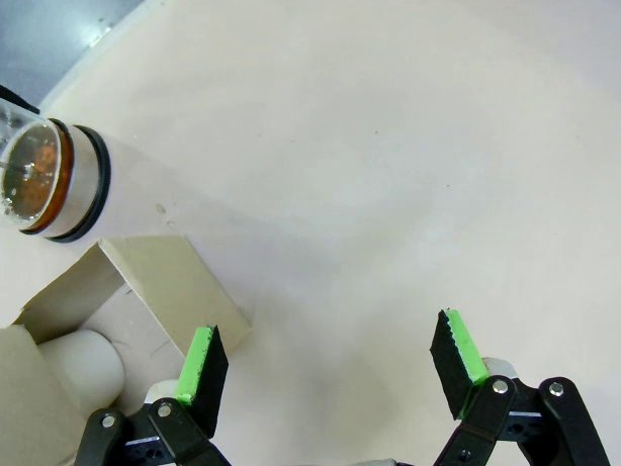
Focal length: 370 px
Query: Q: distance between the drink at (29, 172) and the brown carrier at (137, 287) in inches?
Result: Around 5.6 inches
Query: Can you tell how far the white cup at (80, 369) is from the camera in inches?
Result: Around 8.3 inches
Query: Please report the distance between the lens and the brown carrier at (137, 287). Answer in inches.
Result: Around 6.3 inches
Query: For this image, determine the depth of the drink at (29, 172). Answer in inches.
Result: Around 8.0 inches
Query: Give an estimate of the distance between the point at (491, 240) and the white cup at (80, 369). Answer in inches.
Result: Around 11.7 inches
